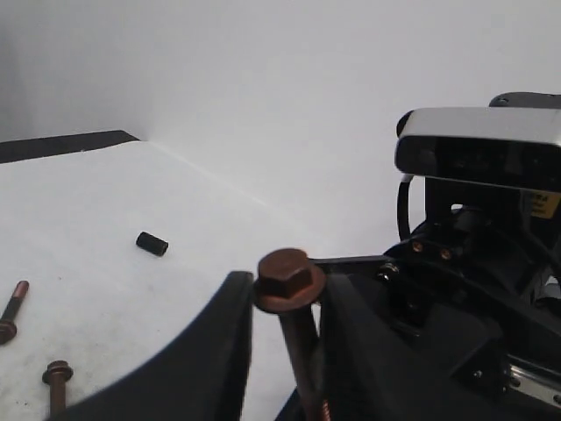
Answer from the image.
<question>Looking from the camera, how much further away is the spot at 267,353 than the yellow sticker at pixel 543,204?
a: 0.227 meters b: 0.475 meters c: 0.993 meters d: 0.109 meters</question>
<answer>a</answer>
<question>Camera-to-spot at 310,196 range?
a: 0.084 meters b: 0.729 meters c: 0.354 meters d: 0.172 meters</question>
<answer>b</answer>
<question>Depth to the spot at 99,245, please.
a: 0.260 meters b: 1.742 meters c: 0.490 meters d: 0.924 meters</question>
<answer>c</answer>
